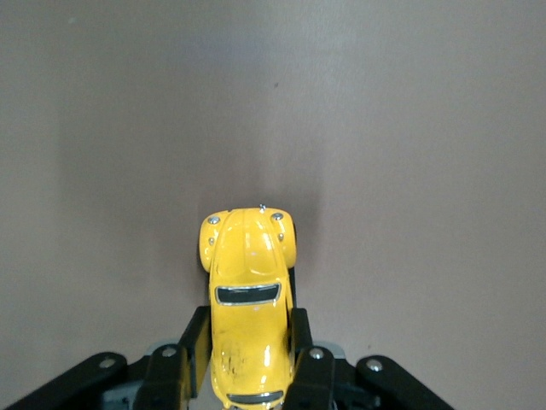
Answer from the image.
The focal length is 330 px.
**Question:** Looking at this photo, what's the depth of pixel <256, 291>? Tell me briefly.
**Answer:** From the lens, pixel <256, 291> is about 14.1cm away.

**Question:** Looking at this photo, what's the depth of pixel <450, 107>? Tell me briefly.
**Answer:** From the lens, pixel <450, 107> is about 18.6cm away.

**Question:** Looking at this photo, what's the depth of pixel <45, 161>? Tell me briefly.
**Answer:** From the lens, pixel <45, 161> is about 17.1cm away.

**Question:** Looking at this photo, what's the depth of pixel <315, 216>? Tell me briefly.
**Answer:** From the lens, pixel <315, 216> is about 18.2cm away.

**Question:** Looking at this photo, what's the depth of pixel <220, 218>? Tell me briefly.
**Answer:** From the lens, pixel <220, 218> is about 15.6cm away.

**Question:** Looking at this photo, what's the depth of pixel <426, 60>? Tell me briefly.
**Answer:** From the lens, pixel <426, 60> is about 18.4cm away.

